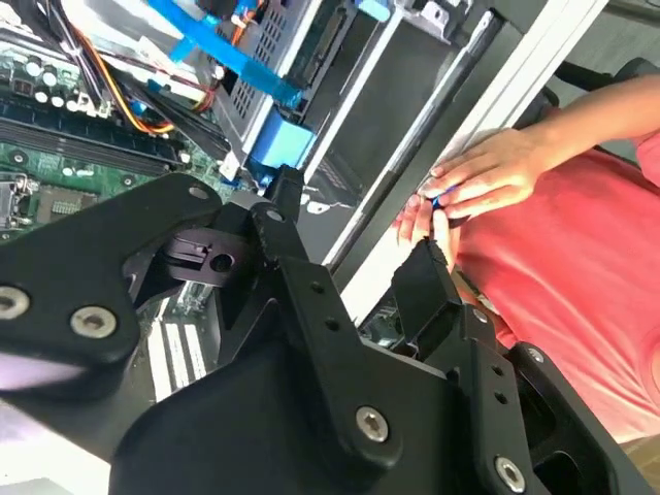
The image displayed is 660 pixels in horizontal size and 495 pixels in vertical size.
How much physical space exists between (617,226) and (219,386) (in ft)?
2.48

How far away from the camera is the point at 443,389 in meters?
0.09

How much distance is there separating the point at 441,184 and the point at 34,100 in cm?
40.7

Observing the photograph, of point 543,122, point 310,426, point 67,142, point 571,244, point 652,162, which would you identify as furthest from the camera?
point 571,244

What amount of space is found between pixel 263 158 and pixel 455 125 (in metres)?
0.11

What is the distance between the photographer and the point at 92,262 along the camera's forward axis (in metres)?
0.07

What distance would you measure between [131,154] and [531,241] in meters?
0.67

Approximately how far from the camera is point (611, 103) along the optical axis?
563 millimetres

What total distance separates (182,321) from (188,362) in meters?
0.06

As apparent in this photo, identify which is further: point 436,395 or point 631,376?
point 631,376

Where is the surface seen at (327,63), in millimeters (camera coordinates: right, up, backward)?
(0, 91, -203)

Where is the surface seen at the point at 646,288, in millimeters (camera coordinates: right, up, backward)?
(487, -65, -619)

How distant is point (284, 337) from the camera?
0.08 m

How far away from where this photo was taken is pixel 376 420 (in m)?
0.06

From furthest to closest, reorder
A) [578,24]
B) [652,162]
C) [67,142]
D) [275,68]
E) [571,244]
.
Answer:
[571,244]
[652,162]
[578,24]
[67,142]
[275,68]

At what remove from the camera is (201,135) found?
27.5cm

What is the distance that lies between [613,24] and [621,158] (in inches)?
41.36

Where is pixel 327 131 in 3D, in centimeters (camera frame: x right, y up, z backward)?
(0.0, 6.3, -22.7)

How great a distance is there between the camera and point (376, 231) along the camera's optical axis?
27.1 centimetres

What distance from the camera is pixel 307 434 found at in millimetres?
65

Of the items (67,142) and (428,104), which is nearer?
(428,104)

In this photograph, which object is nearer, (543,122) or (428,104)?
(428,104)

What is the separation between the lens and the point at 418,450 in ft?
0.23
